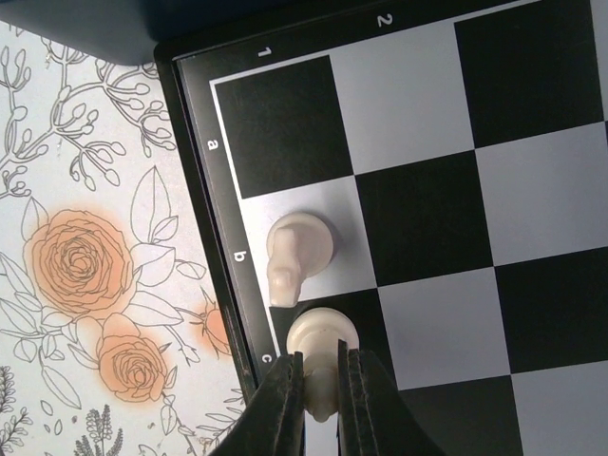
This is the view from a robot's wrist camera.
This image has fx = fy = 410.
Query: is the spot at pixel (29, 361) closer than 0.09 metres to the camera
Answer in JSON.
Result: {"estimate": false}
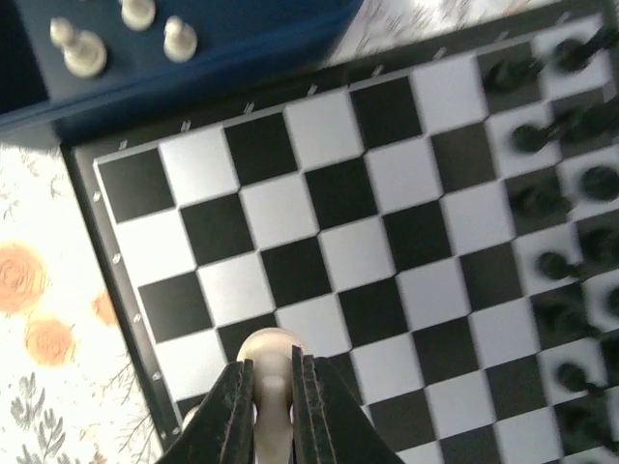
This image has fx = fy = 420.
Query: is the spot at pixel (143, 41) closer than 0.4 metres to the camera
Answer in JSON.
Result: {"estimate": true}
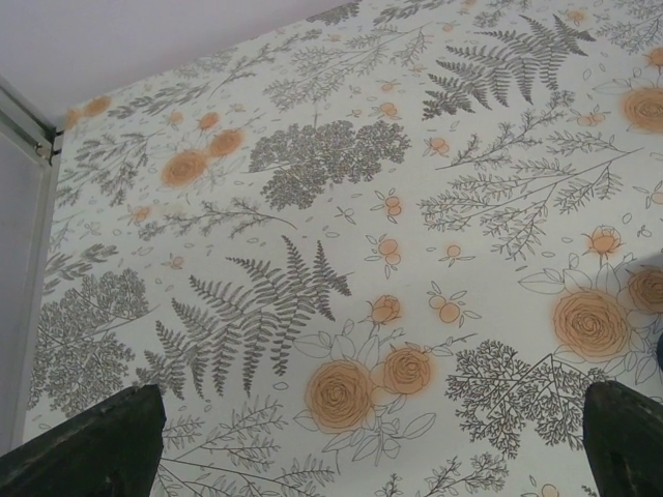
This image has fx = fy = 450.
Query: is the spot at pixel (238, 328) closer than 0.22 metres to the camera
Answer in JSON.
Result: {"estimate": false}
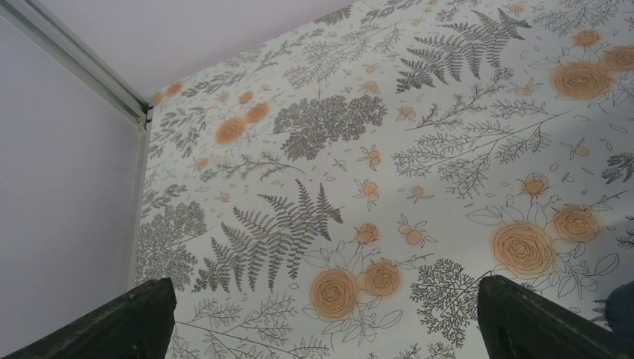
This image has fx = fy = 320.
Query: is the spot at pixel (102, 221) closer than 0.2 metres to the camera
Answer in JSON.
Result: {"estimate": false}
